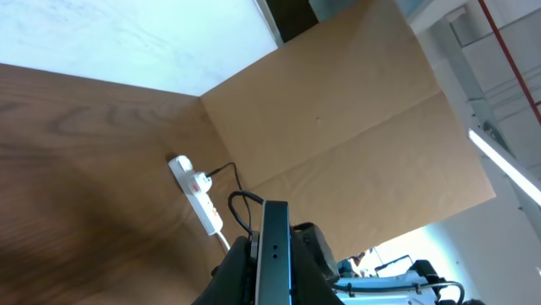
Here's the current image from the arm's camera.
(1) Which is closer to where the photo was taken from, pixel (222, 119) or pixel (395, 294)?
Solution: That's pixel (395, 294).
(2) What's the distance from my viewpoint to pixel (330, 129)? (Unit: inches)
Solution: Close to 39.9 inches.
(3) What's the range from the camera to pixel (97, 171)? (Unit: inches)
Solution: 18.4 inches, roughly.
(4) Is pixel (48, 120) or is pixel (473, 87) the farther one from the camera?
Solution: Pixel (473, 87), by depth.
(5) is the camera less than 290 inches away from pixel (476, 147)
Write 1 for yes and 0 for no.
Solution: 1
